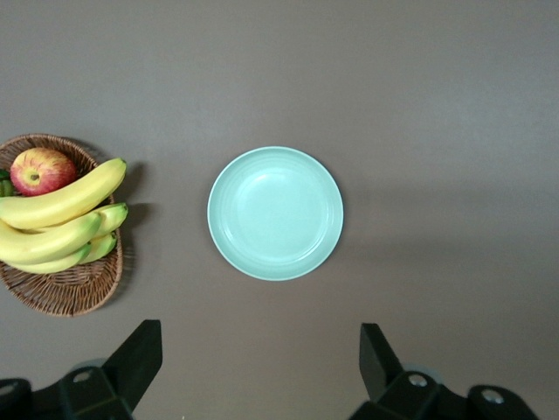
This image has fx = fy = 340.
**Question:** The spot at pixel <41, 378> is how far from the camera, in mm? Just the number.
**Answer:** 590

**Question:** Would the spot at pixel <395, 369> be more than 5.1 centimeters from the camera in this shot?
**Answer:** Yes

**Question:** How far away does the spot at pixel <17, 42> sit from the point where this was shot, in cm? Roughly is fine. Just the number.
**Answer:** 49

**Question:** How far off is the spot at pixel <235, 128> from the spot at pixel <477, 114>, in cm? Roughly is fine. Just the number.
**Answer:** 35

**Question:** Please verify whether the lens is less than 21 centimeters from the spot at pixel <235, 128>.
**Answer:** No

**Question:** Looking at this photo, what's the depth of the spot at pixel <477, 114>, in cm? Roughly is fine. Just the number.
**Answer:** 48

